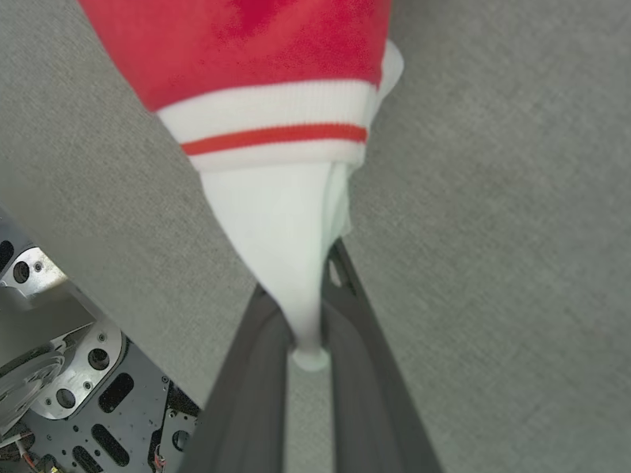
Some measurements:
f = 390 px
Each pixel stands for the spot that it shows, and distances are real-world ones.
Between the spot at pixel (x=609, y=238) and the spot at pixel (x=418, y=236), the distance is 75mm.
Along the camera's viewing axis, the spot at pixel (x=518, y=390) is 171mm out.
Looking at the spot at pixel (x=111, y=160) and the spot at pixel (x=488, y=159), the one further back is the spot at pixel (x=111, y=160).
